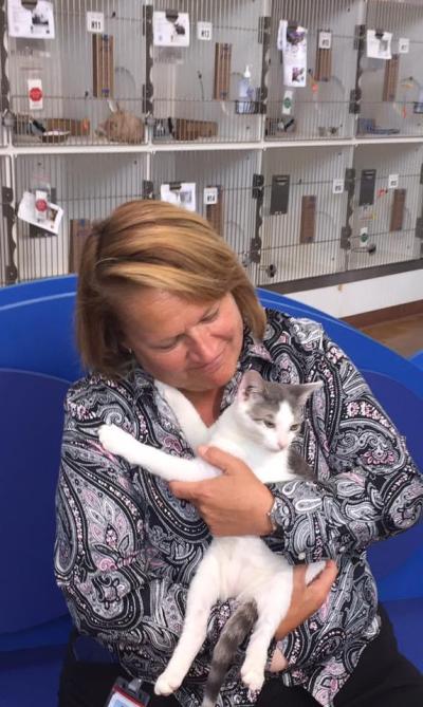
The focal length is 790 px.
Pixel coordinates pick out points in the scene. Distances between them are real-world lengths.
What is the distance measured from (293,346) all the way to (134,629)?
465mm

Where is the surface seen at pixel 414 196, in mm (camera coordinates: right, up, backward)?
(1153, 897, -4473)

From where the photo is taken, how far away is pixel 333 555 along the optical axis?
1.06m

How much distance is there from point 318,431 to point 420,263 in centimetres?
360

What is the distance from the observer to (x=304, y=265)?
159 inches

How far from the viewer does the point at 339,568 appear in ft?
3.63

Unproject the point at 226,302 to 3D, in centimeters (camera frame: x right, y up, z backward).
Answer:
(2, 7, -108)

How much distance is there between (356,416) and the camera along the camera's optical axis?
1.13 metres

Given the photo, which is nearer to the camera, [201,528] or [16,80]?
[201,528]

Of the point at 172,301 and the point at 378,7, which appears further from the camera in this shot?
the point at 378,7

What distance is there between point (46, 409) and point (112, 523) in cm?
41

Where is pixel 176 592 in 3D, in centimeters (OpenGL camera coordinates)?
(-5, -31, -103)

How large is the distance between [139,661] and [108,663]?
14 centimetres

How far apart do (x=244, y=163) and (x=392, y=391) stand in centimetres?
217

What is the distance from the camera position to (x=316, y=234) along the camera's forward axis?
160 inches

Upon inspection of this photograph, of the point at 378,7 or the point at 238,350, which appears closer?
the point at 238,350

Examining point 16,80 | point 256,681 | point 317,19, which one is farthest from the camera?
point 317,19

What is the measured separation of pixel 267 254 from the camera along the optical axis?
3.88 metres

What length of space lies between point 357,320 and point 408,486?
3266 millimetres

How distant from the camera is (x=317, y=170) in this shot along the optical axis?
13.0ft

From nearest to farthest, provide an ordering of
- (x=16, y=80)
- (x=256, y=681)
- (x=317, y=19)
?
(x=256, y=681) → (x=16, y=80) → (x=317, y=19)

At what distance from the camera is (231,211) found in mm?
3590

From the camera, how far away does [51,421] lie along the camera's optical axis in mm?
1386
